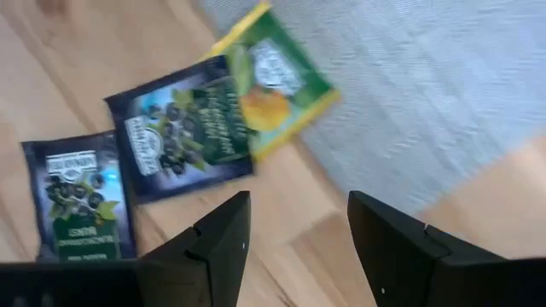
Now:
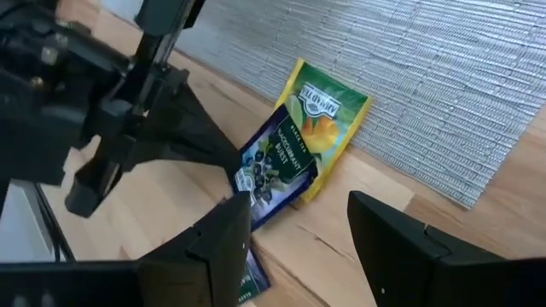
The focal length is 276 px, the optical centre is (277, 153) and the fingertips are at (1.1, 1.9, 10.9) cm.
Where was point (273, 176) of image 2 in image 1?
[192, 150]
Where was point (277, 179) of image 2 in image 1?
[197, 154]
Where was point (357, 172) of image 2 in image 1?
[293, 168]
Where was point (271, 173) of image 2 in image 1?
[190, 145]
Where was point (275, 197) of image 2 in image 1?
[189, 173]
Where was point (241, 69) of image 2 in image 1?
out of view
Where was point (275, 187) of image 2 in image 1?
[192, 162]
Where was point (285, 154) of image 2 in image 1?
[214, 128]
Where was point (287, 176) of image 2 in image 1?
[213, 155]
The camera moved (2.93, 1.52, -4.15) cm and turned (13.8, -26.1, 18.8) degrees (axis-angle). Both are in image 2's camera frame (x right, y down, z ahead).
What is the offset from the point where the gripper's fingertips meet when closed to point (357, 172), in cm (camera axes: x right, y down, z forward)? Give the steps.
In image 1: (293, 168)
Lens distortion: small
Corrected for the turn = (293, 168) rotated by (-13.8, 26.1, -18.8) degrees = (452, 214)
Disparity in x = 452 − 357 = 95 px
Pixels from centre = 452 − 277 = 175 px
Depth = (focal length × move right − pixels from centre × move ahead) ÷ disparity = (276 × 2.93 − 175 × (-4.15)) ÷ 95 = (808.68 − (-726.25)) ÷ 95 = 1534.93 ÷ 95 = 16.2 cm
Right of the camera = (x − centre x) × depth ÷ focal length = (357 − 277) × 16.2 ÷ 276 = 4.7 cm
Down from the camera = (y − centre y) × depth ÷ focal length = (172 − 153) × 16.2 ÷ 276 = 1.1 cm
From the fingertips = (right, down, depth) − fingertips = (4.7, 1.1, 16.2) − (1.1, 1.9, 10.9) = (3.6, -0.8, 5.3) cm
Would the fingertips close on that exact spot? no
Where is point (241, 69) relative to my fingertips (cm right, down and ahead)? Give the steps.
In image 1: out of view, so can't triangulate
Depth by eye ≈ 22.3 cm
Right of the camera = (x − centre x) × depth ÷ focal length = (241 − 277) × 22.3 ÷ 276 = -2.9 cm
Down from the camera = (y − centre y) × depth ÷ focal length = (69 − 153) × 22.3 ÷ 276 = -6.8 cm
From the fingertips = (right, down, depth) − fingertips = (-2.9, -6.8, 22.3) − (1.1, 1.9, 10.9) = (-4.0, -8.7, 11.4) cm
Would the fingertips close on that exact spot? no
